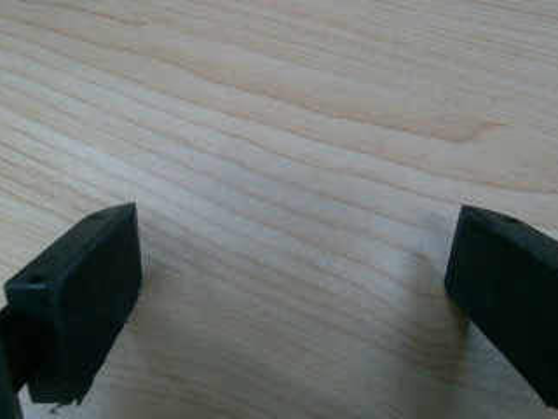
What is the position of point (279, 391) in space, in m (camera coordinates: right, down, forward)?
(0.000, 0.043, 0.089)

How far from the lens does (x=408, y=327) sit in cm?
9.8

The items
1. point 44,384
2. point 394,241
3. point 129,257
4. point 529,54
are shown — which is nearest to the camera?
point 44,384

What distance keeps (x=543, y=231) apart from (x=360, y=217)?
0.052 meters

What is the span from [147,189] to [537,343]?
0.100 meters

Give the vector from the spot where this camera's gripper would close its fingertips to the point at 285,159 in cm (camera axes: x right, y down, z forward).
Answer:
(0.0, -2.2, 0.7)

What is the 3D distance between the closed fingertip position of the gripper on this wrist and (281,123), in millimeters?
38

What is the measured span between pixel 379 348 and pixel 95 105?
11.8 cm

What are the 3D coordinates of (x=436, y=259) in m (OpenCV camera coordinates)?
(0.043, 0.014, 0.107)

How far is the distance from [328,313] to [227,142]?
6.1cm

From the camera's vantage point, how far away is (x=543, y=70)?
143 millimetres

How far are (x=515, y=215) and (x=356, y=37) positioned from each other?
8.5cm

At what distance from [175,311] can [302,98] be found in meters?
0.082

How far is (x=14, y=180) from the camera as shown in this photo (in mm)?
112

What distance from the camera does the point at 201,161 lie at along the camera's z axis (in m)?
0.118

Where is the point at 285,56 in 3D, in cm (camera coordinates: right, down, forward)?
(0.2, -5.7, 14.1)

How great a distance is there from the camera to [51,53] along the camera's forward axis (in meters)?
0.139

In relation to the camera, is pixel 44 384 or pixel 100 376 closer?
pixel 44 384

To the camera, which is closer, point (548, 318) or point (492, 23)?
point (548, 318)

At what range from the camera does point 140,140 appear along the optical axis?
12.1 centimetres

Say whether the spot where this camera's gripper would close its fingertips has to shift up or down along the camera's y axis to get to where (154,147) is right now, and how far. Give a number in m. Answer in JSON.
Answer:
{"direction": "up", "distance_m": 0.026}

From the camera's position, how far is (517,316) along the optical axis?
72 mm

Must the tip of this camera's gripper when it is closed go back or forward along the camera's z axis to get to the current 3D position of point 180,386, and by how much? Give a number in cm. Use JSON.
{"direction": "back", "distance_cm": 2.4}

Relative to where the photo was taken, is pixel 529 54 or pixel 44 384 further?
pixel 529 54

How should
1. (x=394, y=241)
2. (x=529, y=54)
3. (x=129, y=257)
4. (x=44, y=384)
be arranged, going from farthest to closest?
1. (x=529, y=54)
2. (x=394, y=241)
3. (x=129, y=257)
4. (x=44, y=384)

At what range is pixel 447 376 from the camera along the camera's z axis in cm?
9.3

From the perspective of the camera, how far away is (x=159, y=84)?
133 millimetres
